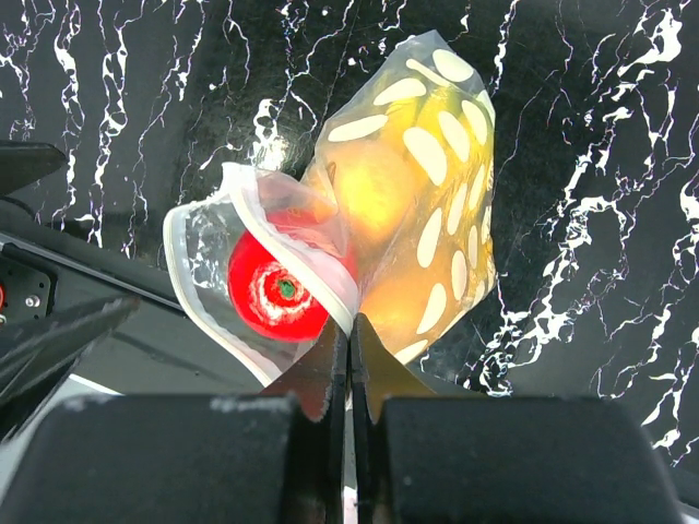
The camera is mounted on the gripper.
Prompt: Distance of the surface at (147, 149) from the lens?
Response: 16.9 inches

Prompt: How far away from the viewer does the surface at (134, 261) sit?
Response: 18.0 inches

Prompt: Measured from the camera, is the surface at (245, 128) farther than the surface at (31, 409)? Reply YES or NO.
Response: YES

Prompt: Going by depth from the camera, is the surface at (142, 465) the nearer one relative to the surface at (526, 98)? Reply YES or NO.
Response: YES

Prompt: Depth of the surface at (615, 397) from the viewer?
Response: 16.1 inches

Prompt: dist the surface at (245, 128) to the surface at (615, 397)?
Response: 17.4 inches

